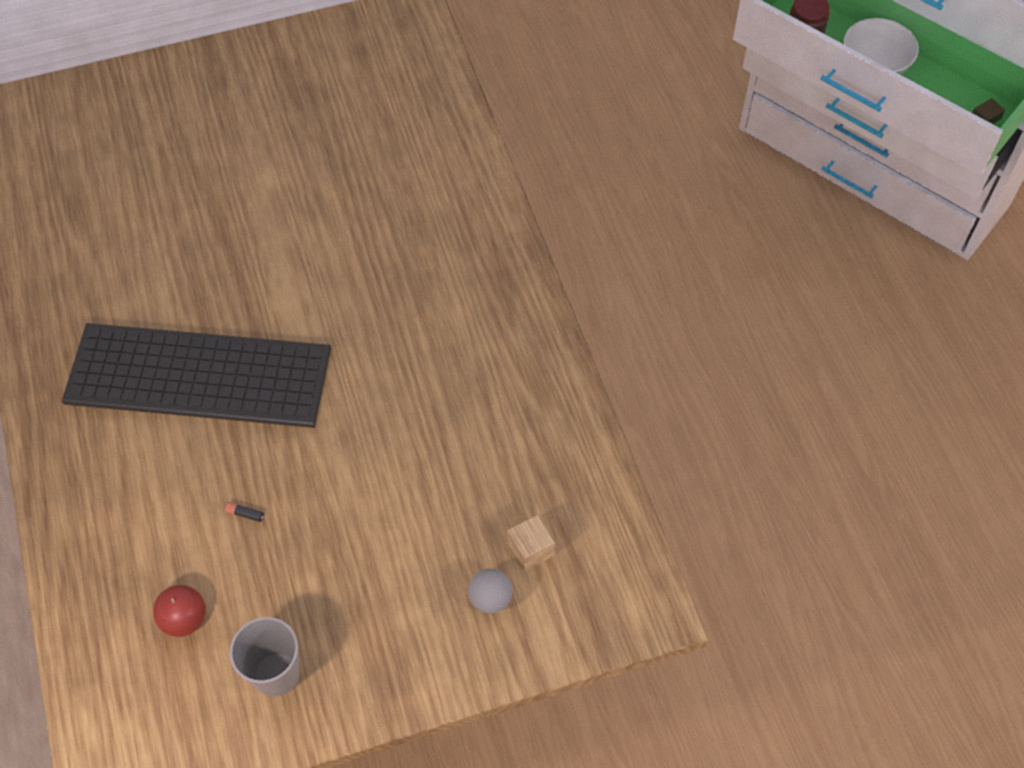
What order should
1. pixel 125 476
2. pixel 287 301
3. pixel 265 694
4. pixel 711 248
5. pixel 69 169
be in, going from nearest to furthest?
pixel 265 694, pixel 125 476, pixel 287 301, pixel 69 169, pixel 711 248

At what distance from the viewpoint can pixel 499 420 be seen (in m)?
1.860

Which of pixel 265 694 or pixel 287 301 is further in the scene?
pixel 287 301

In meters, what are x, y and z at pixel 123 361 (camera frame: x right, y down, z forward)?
(-0.550, -0.032, 1.893)

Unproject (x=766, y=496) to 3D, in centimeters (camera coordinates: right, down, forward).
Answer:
(51.3, 22.7, 269.6)

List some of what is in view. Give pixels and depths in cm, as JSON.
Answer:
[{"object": "battery", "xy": [244, 512], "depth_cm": 177.9}, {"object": "cup", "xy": [266, 655], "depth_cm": 168.7}]

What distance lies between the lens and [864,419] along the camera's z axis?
2.782m

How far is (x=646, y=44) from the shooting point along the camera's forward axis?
3.309 metres

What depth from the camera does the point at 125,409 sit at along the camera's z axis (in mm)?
1868

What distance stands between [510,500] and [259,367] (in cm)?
40.7

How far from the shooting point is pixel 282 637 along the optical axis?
165.0 centimetres

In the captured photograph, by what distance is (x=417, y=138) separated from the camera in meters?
2.113

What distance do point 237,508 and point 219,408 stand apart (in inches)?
6.16

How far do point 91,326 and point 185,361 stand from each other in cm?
15.5

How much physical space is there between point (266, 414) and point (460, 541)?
1.079 ft

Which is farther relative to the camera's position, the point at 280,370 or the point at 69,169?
the point at 69,169

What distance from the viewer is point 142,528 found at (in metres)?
1.784

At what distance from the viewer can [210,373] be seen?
188.6 centimetres
